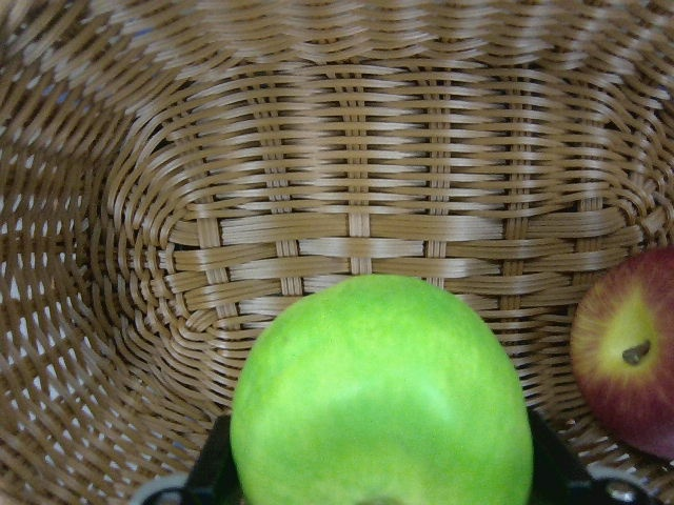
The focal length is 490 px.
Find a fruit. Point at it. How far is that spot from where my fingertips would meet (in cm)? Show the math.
Where the fingertips would meet: at (376, 432), depth ~ 16.0 cm
Fruit: at (377, 395), depth ~ 11.6 cm
Forward = object depth - fingertip depth = 11.6 - 16.0 = -4.4 cm
Right of the fingertips ~ -0.3 cm
Down from the fingertips ~ -2.5 cm
Distance = sqrt(forward**2 + right**2 + down**2) = sqrt((-4.4)**2 + (-0.3)**2 + (-2.5)**2) = 5.1 cm
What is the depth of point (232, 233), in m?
0.204
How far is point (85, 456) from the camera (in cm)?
18.7
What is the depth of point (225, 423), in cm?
14.2
